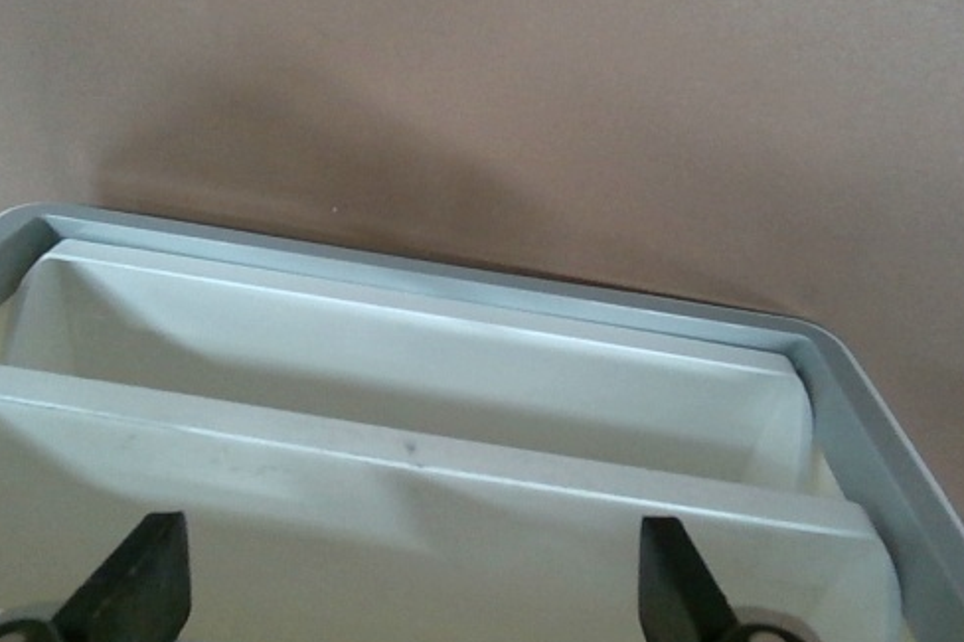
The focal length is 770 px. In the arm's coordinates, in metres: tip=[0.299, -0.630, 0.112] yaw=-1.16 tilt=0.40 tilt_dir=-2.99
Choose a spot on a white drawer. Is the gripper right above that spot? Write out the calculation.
White drawer: pixel (398, 469)
Where the gripper would land: (414, 558)
Offset right in the image ≈ -0.009 m
Offset up in the image ≈ 0.000 m
Image right, in the arm's axes = (cos(yaw), sin(yaw)) = (cos(-1.16), sin(-1.16)) = (0.399, -0.917)
Image up, in the arm's axes = (-sin(yaw), cos(yaw)) = (0.917, 0.399)
Move = offset right * image right + offset up * image up = -0.009 * (0.399, -0.917) + 0.000 * (0.917, 0.399) = (-0.004, 0.008) m
New position = tip + move = (0.299, -0.630) + (-0.004, 0.008) = (0.295, -0.622) m
Distance to move = sqrt((-0.004)^2 + 0.008^2) = 0.009 m
Lined up (within 0.02 m)? 0.009 < 0.02, so yes
